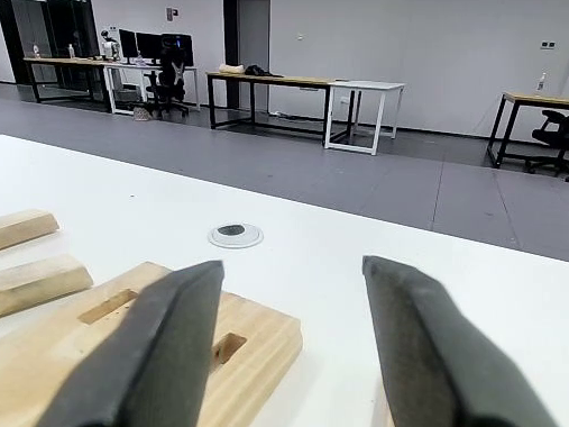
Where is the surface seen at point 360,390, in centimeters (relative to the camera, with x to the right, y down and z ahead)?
(4.4, 10.2, 19.1)

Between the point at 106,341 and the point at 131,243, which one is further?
the point at 131,243

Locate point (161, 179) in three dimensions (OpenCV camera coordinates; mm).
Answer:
(-176, -48, 503)

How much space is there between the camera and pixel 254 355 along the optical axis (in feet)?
0.587

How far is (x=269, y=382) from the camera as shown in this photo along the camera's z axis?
182mm

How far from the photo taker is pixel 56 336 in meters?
0.187

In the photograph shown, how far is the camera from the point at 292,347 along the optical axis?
200 mm

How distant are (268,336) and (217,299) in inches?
4.23

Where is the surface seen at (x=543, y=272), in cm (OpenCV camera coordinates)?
(24.5, 5.6, 30.6)

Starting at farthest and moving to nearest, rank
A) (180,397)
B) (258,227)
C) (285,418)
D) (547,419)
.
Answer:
(258,227)
(285,418)
(180,397)
(547,419)

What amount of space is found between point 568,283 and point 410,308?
0.323 meters

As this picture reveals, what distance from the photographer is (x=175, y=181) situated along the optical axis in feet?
1.638

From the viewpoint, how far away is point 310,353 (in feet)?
0.702

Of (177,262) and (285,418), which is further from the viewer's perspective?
(177,262)

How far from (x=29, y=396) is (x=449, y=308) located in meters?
0.182

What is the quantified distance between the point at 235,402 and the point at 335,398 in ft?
0.199

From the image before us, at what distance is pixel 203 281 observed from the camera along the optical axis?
0.085 meters

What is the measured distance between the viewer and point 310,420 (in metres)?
0.174

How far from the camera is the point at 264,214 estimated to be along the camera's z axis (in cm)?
41.3

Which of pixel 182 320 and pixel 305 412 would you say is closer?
pixel 182 320

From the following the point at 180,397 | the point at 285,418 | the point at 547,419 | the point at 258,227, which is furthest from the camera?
the point at 258,227

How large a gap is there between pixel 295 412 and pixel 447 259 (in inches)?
8.92

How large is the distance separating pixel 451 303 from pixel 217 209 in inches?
14.49
